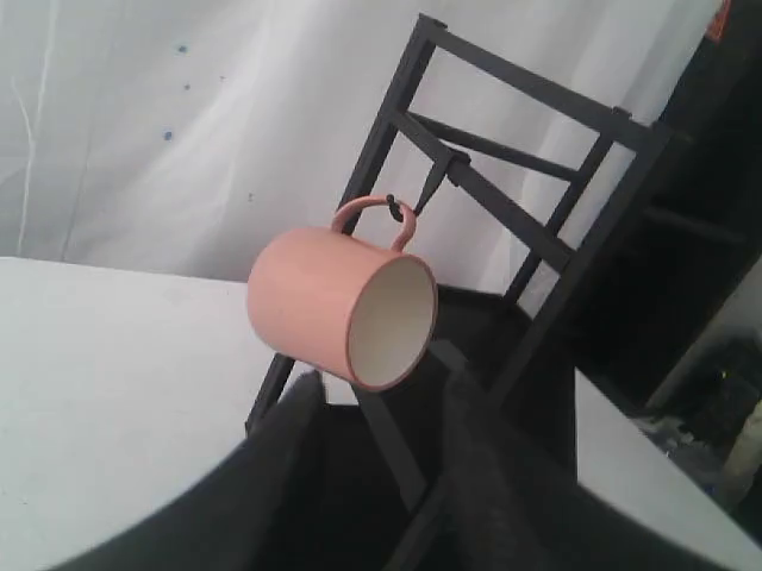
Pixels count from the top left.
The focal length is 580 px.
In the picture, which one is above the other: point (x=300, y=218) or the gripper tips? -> point (x=300, y=218)
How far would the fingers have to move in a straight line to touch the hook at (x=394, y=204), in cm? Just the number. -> 23.9
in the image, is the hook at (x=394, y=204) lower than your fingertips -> no
